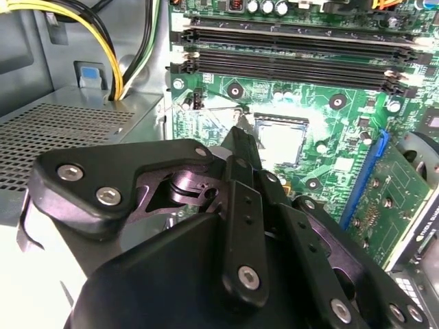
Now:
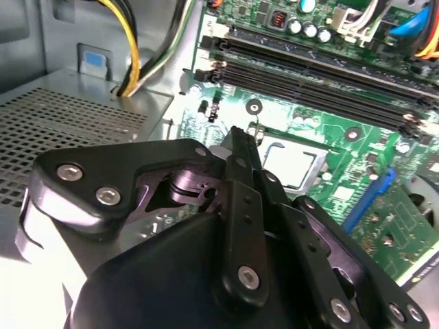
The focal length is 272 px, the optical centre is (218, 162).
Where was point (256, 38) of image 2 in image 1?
[219, 23]
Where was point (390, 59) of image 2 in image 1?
[357, 19]
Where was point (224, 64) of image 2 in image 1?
[197, 55]
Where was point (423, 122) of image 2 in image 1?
[404, 75]
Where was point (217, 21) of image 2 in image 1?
[184, 16]
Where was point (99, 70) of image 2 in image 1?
[95, 82]
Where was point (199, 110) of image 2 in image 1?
[184, 102]
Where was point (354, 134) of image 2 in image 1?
[340, 101]
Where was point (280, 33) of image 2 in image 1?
[243, 15]
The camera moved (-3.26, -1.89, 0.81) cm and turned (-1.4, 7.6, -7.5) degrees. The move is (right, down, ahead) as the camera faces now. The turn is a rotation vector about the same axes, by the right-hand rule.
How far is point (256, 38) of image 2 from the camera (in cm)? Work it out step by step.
Same point in image 1: (219, 23)
Lens distortion: small
Without the rotation = (219, 23) rotated by (1.4, -7.6, 7.5) degrees = (202, 13)
Parallax in x = 202 - 256 = -54 px
Pixels from centre = 202 - 218 = -16 px
Depth = (focal length × move right - pixels from centre × move ahead) / parallax = (272 × (-3.26) - (-16) × 0.81) / (-54) = (-886.72 - (-12.96)) / (-54) = -873.76 / (-54) = 16.2 cm
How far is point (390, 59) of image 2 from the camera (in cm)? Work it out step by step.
Same point in image 1: (357, 19)
Lens distortion: small
Without the rotation = (357, 19) rotated by (1.4, -7.6, 7.5) degrees = (332, 36)
Parallax in x = 332 - 390 = -58 px
Pixels from centre = 332 - 218 = 114 px
Depth = (focal length × move right - pixels from centre × move ahead) / parallax = (272 × (-3.26) - 114 × 0.81) / (-58) = (-886.72 - 92.34) / (-58) = -979.06 / (-58) = 16.9 cm
